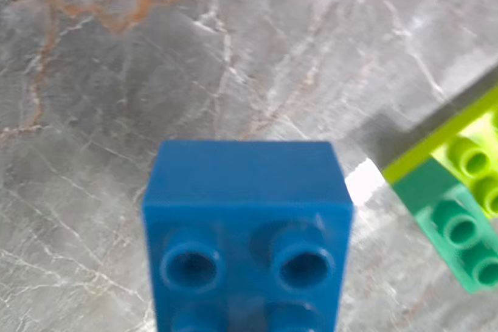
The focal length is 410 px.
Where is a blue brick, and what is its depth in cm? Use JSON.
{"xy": [247, 205], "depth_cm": 6.3}
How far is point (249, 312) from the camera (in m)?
0.071
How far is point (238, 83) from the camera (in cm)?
12.3
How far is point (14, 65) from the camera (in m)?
0.120
